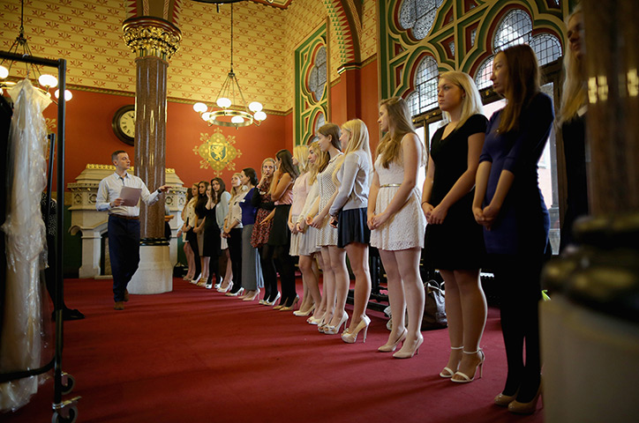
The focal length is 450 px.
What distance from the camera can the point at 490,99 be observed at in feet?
17.5

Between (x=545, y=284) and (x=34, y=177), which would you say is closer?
(x=545, y=284)

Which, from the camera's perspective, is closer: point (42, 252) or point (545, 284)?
point (545, 284)

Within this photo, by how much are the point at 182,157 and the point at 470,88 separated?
852cm

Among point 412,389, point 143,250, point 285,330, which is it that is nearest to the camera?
point 412,389

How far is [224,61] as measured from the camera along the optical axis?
10273 millimetres

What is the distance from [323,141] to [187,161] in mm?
7228

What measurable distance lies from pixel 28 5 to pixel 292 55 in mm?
5369

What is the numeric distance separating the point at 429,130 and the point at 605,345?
6384 millimetres

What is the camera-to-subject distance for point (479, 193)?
169cm

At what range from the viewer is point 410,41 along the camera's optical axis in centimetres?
676

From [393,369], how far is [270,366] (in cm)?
60

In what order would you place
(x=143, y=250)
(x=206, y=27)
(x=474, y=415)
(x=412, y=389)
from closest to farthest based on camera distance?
(x=474, y=415) → (x=412, y=389) → (x=143, y=250) → (x=206, y=27)

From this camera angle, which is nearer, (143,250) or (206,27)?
(143,250)

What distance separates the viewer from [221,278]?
710cm

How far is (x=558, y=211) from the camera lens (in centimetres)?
466

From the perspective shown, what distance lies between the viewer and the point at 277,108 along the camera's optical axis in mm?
10852

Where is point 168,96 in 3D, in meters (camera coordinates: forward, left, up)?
(9.53, 3.22, 2.45)

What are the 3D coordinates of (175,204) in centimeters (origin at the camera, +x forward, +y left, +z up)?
(904, 291, 13)

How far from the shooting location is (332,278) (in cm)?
324

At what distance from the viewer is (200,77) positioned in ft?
32.9

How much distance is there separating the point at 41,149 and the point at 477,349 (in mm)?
1887

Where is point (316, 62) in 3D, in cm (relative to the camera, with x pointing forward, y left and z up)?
(964, 7, 322)
